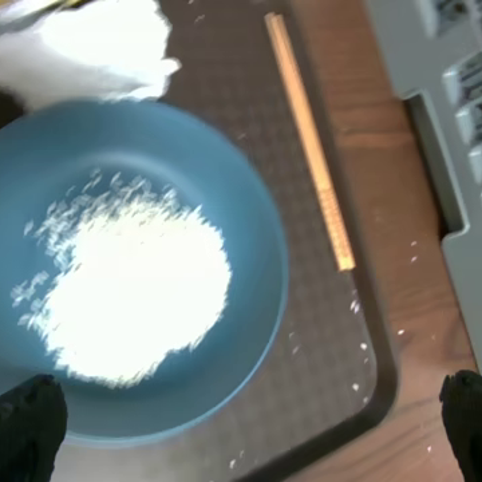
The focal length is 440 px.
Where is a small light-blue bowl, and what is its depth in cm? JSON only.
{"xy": [142, 139], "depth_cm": 29.0}
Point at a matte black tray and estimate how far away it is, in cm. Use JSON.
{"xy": [317, 395], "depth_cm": 34.8}
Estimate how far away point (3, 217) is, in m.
0.255
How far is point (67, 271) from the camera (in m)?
0.275
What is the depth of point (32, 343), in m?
0.258
